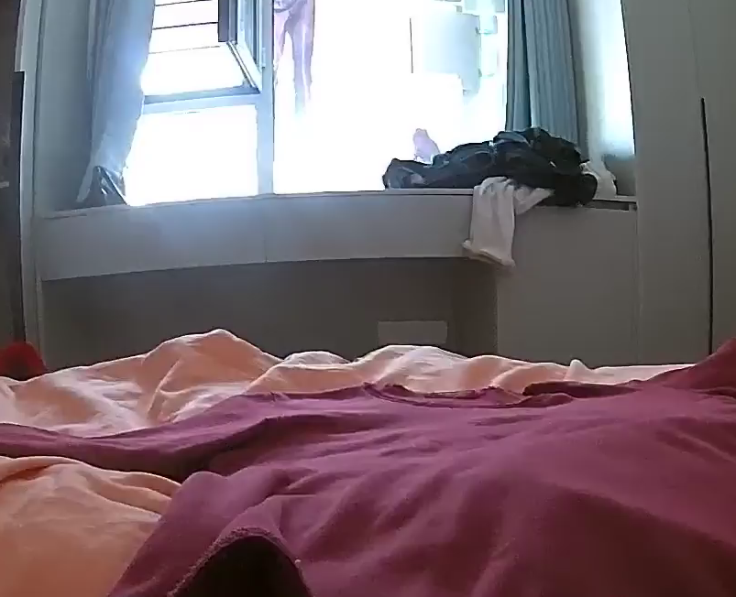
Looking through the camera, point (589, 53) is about 2.364 metres away.
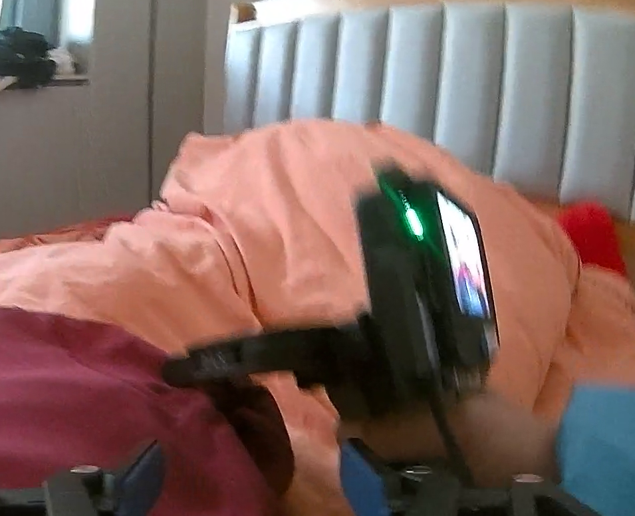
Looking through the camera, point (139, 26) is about 1.816 metres away.
